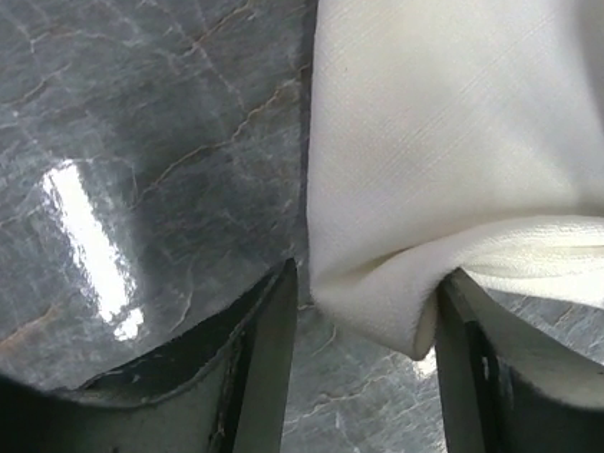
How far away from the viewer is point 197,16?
0.146 m

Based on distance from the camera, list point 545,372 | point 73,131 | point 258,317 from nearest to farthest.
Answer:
point 545,372, point 258,317, point 73,131

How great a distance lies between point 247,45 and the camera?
5.87 inches

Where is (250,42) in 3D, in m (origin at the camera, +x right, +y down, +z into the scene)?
(-0.013, -0.049, 0.149)

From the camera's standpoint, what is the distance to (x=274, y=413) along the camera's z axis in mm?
110

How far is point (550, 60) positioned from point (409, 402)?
0.371 feet

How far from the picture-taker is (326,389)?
170 millimetres

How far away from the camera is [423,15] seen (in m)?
0.151

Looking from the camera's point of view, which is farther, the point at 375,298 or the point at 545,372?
the point at 375,298

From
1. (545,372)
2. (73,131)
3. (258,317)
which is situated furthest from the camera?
(73,131)

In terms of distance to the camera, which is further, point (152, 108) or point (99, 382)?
point (152, 108)

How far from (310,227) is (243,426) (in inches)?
3.10

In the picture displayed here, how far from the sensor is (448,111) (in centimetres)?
15.4

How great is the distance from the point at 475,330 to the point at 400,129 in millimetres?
75

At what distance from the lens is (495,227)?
0.148 meters

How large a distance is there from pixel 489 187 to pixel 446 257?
0.029 metres

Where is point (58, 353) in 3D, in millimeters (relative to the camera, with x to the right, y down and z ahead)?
(-62, 32, 154)

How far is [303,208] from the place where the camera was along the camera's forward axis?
15.9cm

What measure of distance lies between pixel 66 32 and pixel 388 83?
0.081 metres

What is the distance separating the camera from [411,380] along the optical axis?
0.576 ft

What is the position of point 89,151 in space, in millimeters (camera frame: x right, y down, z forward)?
(-53, -19, 147)

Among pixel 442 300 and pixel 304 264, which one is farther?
pixel 304 264

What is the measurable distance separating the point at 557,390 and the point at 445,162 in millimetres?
100
